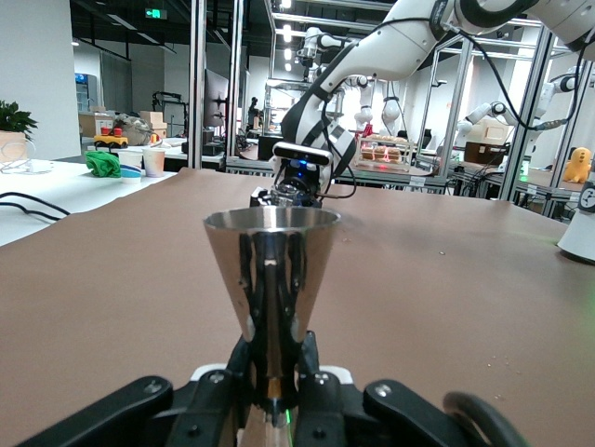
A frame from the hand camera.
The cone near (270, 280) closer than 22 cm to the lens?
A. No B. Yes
B. Yes
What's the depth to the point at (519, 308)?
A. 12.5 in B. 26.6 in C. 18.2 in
C. 18.2 in
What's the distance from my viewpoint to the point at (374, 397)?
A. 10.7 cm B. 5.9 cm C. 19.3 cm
A. 10.7 cm
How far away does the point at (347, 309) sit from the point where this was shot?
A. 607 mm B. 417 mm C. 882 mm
B. 417 mm
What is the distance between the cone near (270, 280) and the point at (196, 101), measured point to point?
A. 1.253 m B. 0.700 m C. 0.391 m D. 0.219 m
A. 1.253 m
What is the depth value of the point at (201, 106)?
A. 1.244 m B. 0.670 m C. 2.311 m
A. 1.244 m
